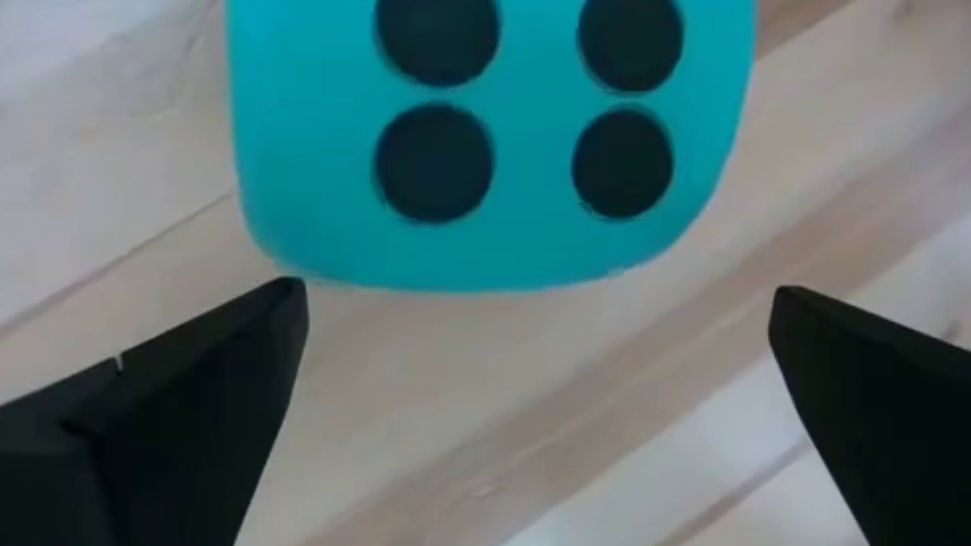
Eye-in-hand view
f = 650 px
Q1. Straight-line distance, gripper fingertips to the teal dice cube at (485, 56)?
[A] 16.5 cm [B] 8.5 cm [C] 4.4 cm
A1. [C]

